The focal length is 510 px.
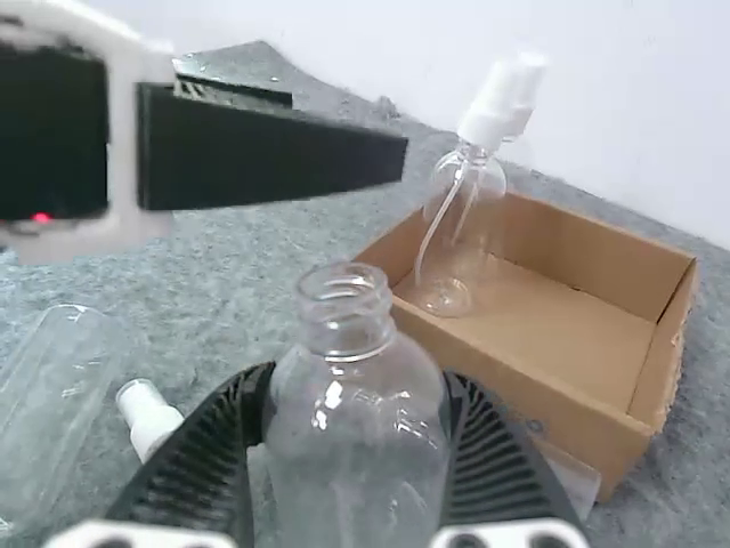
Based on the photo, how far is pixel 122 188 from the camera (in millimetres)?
96

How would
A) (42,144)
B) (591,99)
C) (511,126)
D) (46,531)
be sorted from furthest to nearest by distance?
1. (591,99)
2. (511,126)
3. (46,531)
4. (42,144)

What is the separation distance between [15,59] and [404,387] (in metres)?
0.092

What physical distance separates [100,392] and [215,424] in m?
0.188

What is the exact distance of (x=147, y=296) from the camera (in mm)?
310

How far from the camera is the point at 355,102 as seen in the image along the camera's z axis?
23.34 inches

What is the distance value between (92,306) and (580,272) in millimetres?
304

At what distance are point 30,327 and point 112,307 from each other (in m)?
0.042

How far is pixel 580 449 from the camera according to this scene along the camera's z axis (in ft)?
0.715

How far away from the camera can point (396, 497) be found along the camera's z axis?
0.376 ft

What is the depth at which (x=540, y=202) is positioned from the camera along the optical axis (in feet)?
1.106

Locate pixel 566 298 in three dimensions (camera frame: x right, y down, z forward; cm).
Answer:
(12.7, 1.6, 34.4)

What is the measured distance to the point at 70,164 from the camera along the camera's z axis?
0.295ft

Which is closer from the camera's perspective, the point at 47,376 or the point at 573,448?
the point at 573,448

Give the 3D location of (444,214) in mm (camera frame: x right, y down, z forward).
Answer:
(38, -34, 287)

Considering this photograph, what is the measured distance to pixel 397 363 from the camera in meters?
0.114

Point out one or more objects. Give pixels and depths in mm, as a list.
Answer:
- uncapped bottle [355, 422]: 109 mm

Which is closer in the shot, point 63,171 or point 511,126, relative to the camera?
point 63,171
